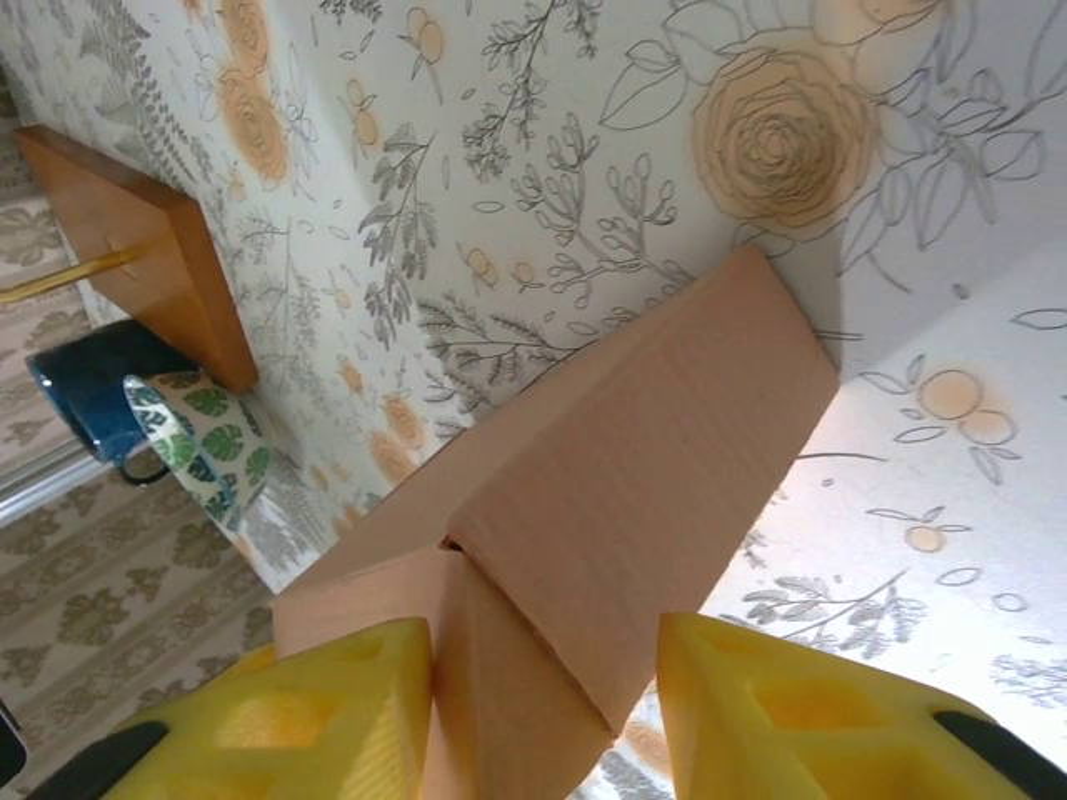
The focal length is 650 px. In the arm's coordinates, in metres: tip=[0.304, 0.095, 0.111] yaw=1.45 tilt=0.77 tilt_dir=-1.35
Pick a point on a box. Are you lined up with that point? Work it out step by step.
Box: at (591, 512)
Going straight down, the gripper lands at: (546, 647)
Offset right in the image ≈ -0.008 m (measured parallel to the ground, though from here the point appears right of the landing spot)
Offset up in the image ≈ 0.007 m
Image right, in the arm's axes = (cos(yaw), sin(yaw)) = (cos(1.45), sin(1.45)) = (0.121, 0.993)
Image up, in the arm's axes = (-sin(yaw), cos(yaw)) = (-0.993, 0.121)
Move = offset right * image right + offset up * image up = -0.008 * (0.121, 0.993) + 0.007 * (-0.993, 0.121) = (-0.008, -0.007) m
Goal = tip + move = (0.304, 0.095) + (-0.008, -0.007) = (0.296, 0.088) m
Length of the move = sqrt((-0.008)^2 + (-0.007)^2) = 0.011 m
Lined up (within 0.02 m)? 0.011 < 0.02, so yes
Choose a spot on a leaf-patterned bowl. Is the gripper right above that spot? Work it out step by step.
Leaf-patterned bowl: at (202, 429)
Going straight down, the gripper lands at: (546, 647)
Offset right in the image ≈ -0.311 m
Offset up in the image ≈ -0.165 m (measured parallel to the ground, though from here the point appears above the landing spot)
Image right, in the arm's axes = (cos(yaw), sin(yaw)) = (cos(1.45), sin(1.45)) = (0.121, 0.993)
Image up, in the arm's axes = (-sin(yaw), cos(yaw)) = (-0.993, 0.121)
Move = offset right * image right + offset up * image up = -0.311 * (0.121, 0.993) + (-0.165) * (-0.993, 0.121) = (0.126, -0.329) m
Goal = tip + move = (0.304, 0.095) + (0.126, -0.329) = (0.430, -0.234) m
Length of the move = sqrt(0.126^2 + (-0.329)^2) = 0.352 m
Lined up (within 0.02 m)? 0.352 >= 0.02, so no
